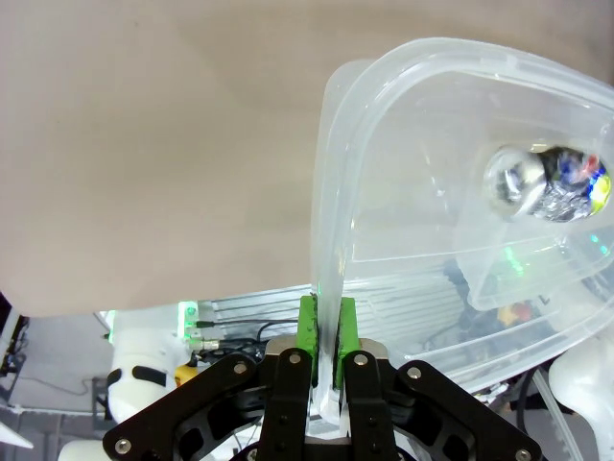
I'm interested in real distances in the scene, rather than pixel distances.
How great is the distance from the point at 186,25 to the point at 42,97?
15.3 centimetres

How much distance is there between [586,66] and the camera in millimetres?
304

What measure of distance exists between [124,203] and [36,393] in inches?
128.50

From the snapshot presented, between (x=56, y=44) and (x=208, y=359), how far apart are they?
0.709 m

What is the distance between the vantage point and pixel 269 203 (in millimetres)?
361

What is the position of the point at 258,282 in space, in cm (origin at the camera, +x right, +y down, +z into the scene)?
(-6.2, 6.0, 43.5)

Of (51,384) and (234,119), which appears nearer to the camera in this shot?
(234,119)

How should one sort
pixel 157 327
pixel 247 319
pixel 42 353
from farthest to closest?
pixel 42 353 > pixel 247 319 > pixel 157 327

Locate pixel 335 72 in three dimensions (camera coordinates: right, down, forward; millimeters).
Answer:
(24, -140, 277)

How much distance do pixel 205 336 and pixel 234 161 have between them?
431mm

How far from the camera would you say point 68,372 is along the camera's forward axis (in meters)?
2.036

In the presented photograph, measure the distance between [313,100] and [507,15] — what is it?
0.227 meters

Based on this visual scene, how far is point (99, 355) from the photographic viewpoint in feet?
6.387

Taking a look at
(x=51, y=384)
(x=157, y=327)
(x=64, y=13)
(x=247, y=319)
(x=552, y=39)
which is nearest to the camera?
(x=64, y=13)

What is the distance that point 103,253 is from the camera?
0.360 meters

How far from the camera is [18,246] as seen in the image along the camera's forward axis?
327 mm

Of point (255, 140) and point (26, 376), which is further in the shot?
point (26, 376)

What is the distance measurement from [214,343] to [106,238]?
0.361 metres

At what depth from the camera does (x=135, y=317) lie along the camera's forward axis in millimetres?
543

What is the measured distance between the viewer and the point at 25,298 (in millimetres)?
381

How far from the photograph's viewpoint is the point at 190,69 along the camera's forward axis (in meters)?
0.260

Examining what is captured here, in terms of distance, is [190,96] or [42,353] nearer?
[190,96]

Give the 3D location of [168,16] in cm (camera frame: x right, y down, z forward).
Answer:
(-11.2, -17.6, 22.6)
